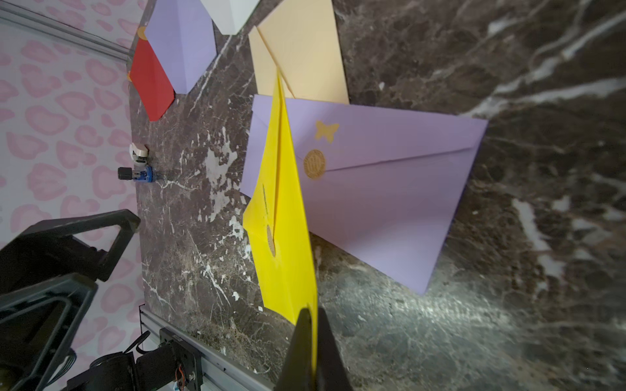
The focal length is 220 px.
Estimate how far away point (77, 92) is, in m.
0.615
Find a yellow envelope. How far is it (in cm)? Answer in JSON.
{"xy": [294, 39], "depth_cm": 21.6}
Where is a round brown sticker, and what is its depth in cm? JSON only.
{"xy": [314, 159], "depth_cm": 20.3}
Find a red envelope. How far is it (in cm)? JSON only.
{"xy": [151, 82], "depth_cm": 49.7}
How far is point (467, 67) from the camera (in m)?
0.129
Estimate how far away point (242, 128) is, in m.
0.280
